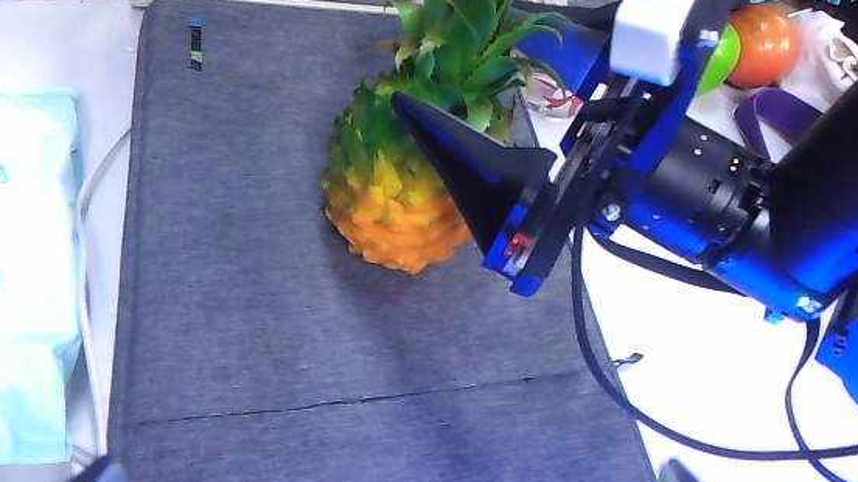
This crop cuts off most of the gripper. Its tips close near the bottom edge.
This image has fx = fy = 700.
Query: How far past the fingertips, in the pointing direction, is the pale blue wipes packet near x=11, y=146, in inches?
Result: 10.9 inches
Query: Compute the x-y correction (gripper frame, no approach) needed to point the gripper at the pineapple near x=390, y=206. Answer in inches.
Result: left: 1.1 inches / down: 4.5 inches
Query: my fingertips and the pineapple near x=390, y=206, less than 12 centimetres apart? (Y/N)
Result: N
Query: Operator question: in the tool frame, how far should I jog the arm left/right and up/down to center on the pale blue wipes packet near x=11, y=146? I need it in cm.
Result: left: 23.2 centimetres / down: 8.8 centimetres
